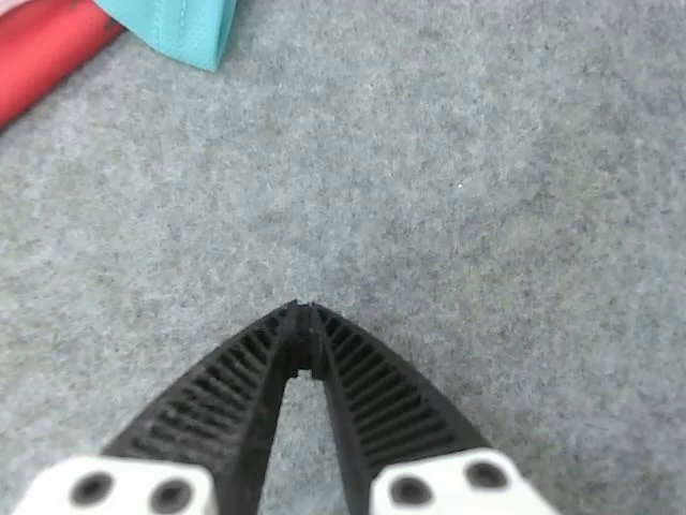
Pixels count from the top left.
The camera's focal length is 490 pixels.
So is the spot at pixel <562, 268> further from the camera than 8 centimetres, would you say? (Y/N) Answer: Y
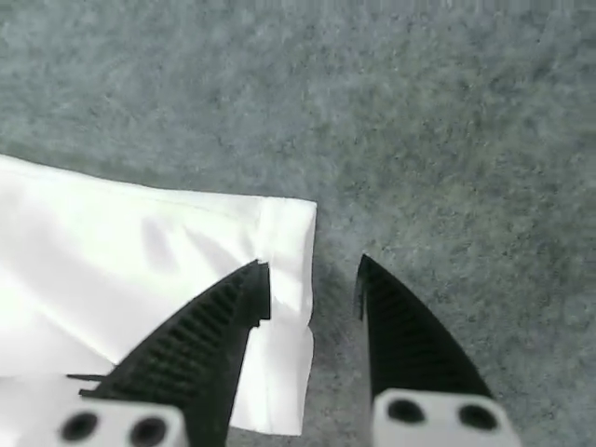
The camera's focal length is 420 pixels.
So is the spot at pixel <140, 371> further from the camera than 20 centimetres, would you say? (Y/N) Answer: N
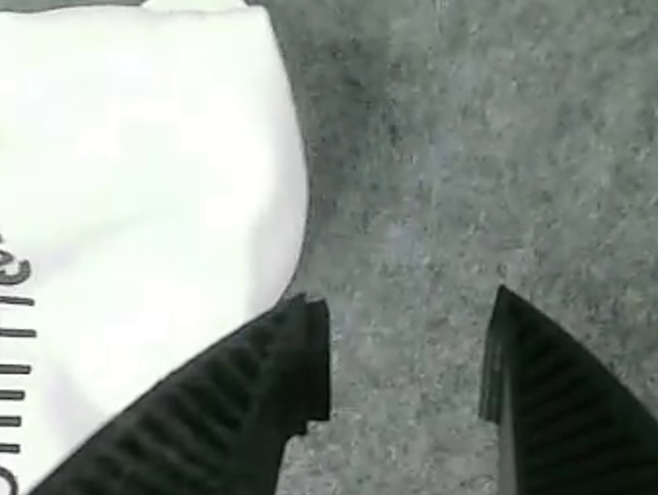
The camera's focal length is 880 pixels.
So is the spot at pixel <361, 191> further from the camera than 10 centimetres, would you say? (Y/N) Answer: Y
